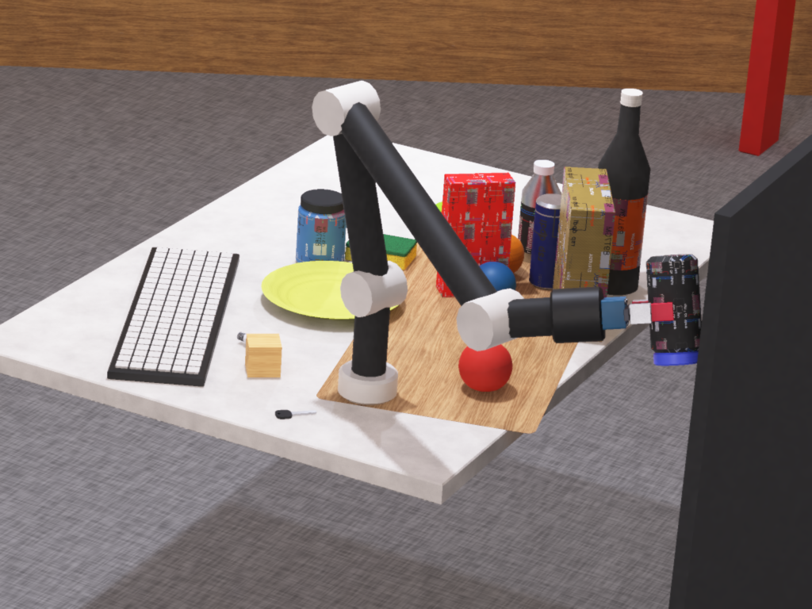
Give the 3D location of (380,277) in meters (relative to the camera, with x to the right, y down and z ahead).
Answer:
(-0.034, -0.035, 3.681)

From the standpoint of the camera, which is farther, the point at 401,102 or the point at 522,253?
the point at 401,102

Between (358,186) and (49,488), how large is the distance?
4.824 ft

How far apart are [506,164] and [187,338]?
276.2 cm

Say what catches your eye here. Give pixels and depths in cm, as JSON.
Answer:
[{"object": "bottle", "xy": [627, 195], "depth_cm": 406.3}, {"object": "keyboard", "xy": [174, 317], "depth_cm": 391.4}]

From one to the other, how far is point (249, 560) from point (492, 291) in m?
1.49

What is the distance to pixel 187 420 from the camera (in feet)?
12.13

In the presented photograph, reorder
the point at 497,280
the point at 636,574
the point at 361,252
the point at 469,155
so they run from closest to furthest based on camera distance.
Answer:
the point at 361,252, the point at 497,280, the point at 636,574, the point at 469,155

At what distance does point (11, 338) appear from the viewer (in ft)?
12.65

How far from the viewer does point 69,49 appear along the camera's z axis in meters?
6.94

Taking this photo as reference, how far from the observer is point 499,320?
10.912 ft

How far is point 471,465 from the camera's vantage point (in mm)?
3611

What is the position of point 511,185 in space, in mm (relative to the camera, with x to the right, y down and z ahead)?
(150, -169, 4030)

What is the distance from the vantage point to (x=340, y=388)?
374.7 centimetres

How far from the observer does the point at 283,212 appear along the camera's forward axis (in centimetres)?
433.8

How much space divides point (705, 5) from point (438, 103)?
2.361 ft

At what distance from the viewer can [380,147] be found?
140.34 inches
